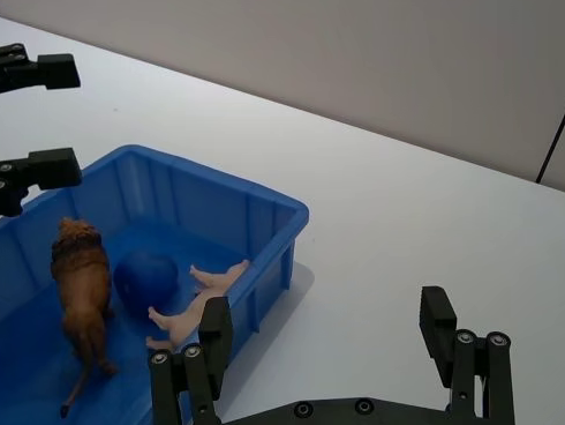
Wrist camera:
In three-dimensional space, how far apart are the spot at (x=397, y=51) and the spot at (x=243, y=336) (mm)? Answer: 364mm
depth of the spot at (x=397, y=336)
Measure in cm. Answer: 33.8cm
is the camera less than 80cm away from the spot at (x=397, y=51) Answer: Yes
